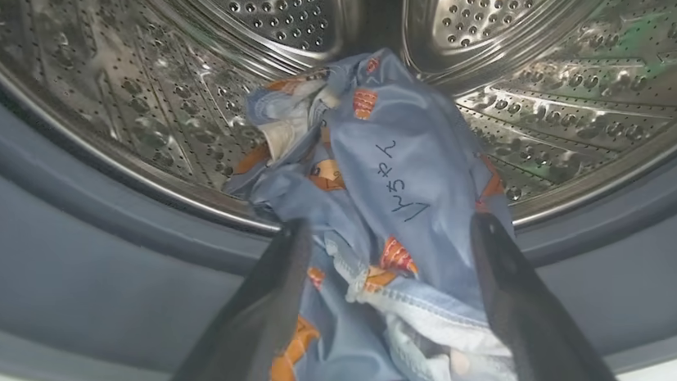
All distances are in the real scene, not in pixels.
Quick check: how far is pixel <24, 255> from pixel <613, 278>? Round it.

22 cm.

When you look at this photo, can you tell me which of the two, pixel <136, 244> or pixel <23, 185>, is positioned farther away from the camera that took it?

Pixel <136, 244>.

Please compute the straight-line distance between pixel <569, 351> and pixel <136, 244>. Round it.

16 cm.

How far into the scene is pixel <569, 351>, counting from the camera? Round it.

6 cm.

